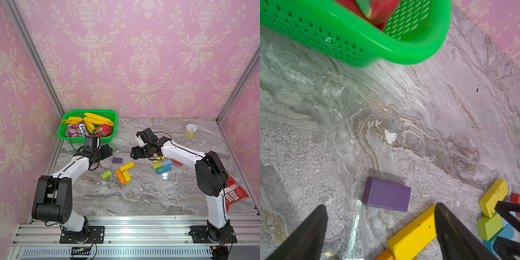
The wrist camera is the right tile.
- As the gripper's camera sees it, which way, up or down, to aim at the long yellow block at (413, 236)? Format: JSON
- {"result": "down"}
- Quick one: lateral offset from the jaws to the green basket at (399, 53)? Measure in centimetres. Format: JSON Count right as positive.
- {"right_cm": 1.3}
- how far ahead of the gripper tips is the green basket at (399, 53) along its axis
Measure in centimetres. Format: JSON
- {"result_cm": 5.5}
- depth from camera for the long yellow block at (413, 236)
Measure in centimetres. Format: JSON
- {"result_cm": 19.1}
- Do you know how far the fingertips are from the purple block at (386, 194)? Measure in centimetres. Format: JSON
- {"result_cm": 8.8}
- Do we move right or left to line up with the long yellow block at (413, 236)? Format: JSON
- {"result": "right"}
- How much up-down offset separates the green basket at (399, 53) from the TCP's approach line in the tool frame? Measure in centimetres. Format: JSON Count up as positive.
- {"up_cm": 8.5}
